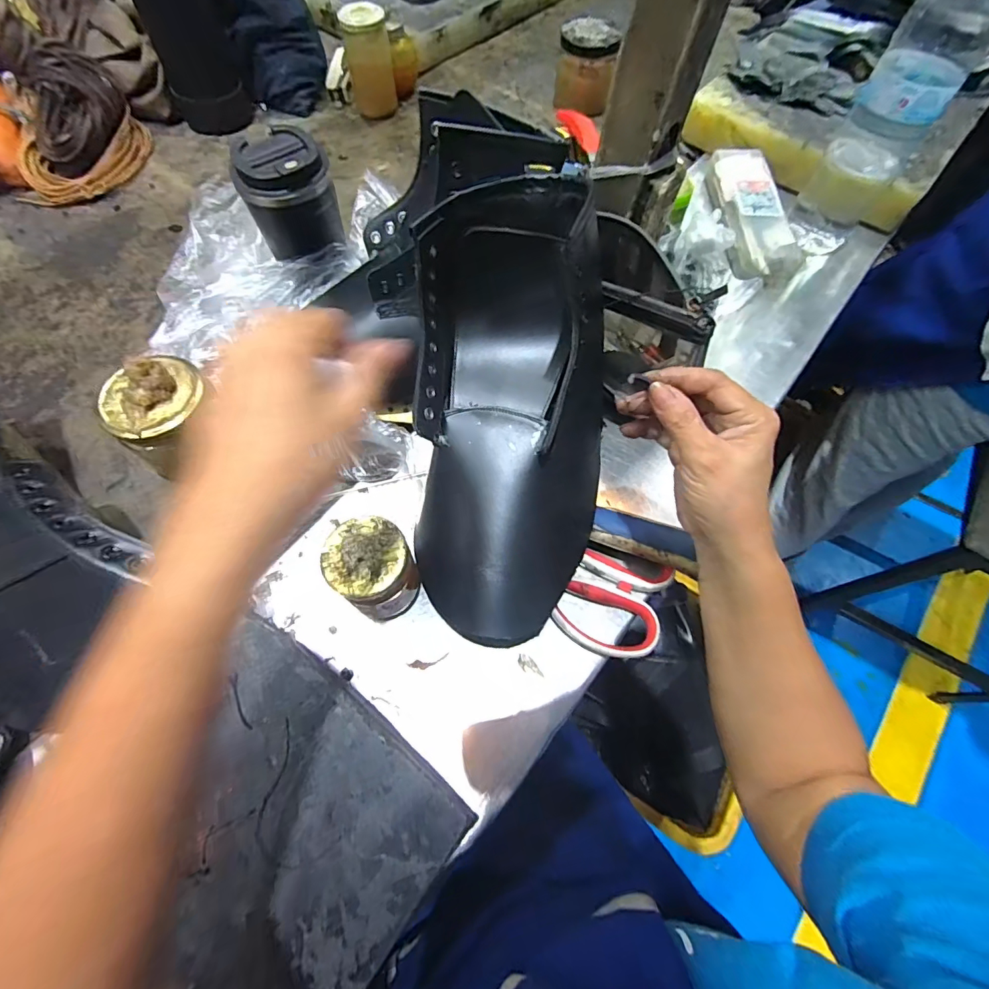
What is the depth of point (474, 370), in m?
0.294
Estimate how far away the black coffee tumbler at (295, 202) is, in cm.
45.3
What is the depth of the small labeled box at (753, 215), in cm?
57.6
